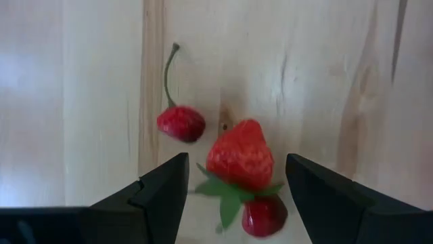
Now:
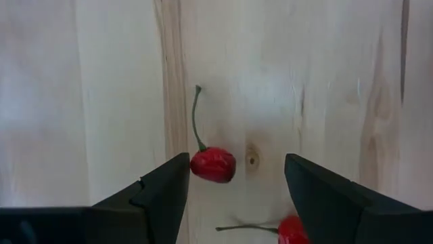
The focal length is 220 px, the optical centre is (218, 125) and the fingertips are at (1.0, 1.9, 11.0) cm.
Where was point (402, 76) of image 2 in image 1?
[395, 54]
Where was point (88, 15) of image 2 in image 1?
out of view
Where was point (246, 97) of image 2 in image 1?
[224, 61]
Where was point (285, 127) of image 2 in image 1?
[263, 94]
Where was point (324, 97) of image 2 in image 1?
[307, 67]
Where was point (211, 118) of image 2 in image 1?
[186, 79]
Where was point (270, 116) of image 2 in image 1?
[248, 81]
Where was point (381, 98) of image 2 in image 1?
[368, 76]
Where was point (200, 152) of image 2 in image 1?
[169, 110]
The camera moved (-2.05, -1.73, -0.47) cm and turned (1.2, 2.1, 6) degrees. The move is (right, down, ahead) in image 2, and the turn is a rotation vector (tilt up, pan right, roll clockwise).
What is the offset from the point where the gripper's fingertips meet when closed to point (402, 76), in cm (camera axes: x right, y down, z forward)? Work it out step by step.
In image 1: (395, 54)
Lens distortion: small
Without the rotation = (395, 54) rotated by (-1.2, -2.1, -6) degrees = (373, 44)
Disparity in y = 44 − 76 = -32 px
Pixels from centre = 44 − 125 = -81 px
Depth = (focal length × move down − pixels from centre × move ahead) ÷ disparity = (220 × (-1.73) − (-81) × (-0.47)) ÷ (-32) = (-380.6 − 38.07) ÷ (-32) = -418.67 ÷ (-32) = 13.1 cm
Right of the camera ≈ 11.2 cm
Down from the camera ≈ -3.0 cm
Offset = (right, down, depth) − fingertips = (11.2, -3.0, 13.1) − (1.0, 1.9, 11.0) = (10.2, -4.9, 2.1) cm
If I closed now, would that point be between the fingertips? no
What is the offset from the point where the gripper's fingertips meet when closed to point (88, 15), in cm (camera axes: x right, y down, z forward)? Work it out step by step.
In image 1: out of view, so can't triangulate
Depth by eye ≈ 12.3 cm
Right of the camera = (x − centre x) × depth ÷ focal length = (88 − 218) × 12.3 ÷ 220 = -7.3 cm
Down from the camera = (y − centre y) × depth ÷ focal length = (15 − 125) × 12.3 ÷ 220 = -6.2 cm
Offset = (right, down, depth) − fingertips = (-7.3, -6.2, 12.3) − (1.0, 1.9, 11.0) = (-8.3, -8.1, 1.3) cm
If I closed now, would that point be between the fingertips? no
